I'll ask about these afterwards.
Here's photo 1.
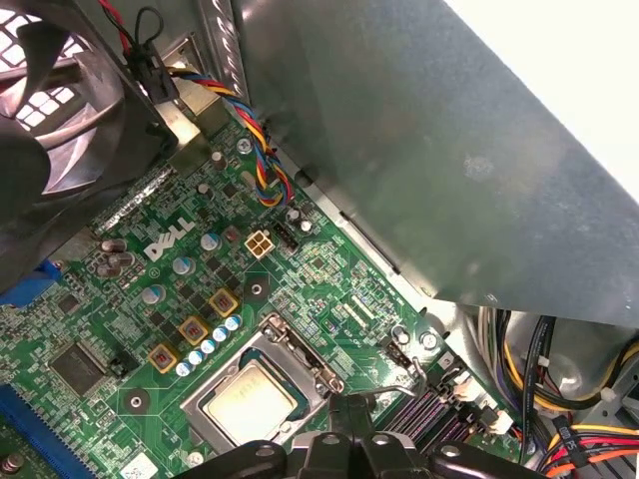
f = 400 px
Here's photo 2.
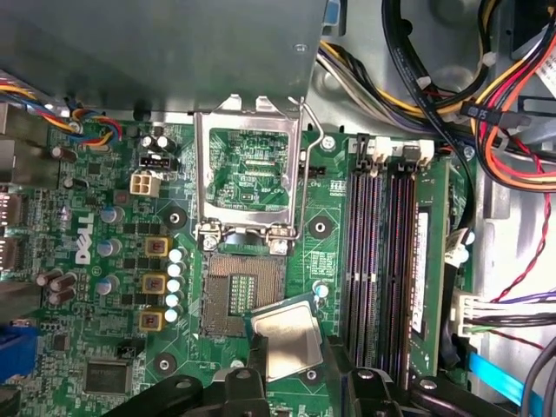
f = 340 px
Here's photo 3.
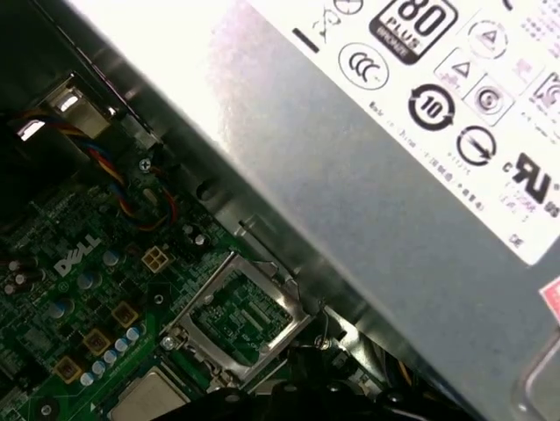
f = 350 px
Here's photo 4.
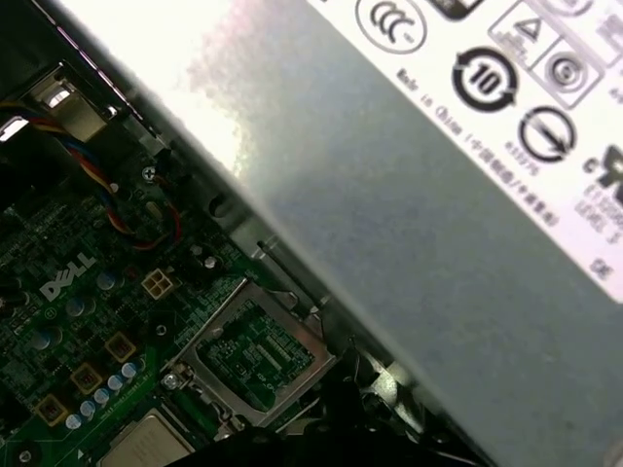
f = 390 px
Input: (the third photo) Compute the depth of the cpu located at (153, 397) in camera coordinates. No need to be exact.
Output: 17 centimetres
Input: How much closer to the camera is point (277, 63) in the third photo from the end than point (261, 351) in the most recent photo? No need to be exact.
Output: 5 centimetres
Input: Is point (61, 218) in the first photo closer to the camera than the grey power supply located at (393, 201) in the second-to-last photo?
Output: no
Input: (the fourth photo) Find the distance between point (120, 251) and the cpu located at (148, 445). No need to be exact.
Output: 8 centimetres
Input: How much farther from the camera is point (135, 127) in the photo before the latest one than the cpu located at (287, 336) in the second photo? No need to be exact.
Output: 3 centimetres
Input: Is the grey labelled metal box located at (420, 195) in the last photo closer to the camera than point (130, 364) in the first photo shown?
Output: yes
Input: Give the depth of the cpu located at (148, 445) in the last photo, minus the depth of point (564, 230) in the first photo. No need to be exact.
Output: 8 centimetres
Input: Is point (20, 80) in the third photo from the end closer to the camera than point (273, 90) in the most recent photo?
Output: no
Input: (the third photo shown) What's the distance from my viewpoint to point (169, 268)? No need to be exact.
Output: 18 centimetres
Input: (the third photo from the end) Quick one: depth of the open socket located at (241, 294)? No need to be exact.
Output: 18 centimetres
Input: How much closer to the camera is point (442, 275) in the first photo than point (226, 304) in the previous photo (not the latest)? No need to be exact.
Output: 3 centimetres
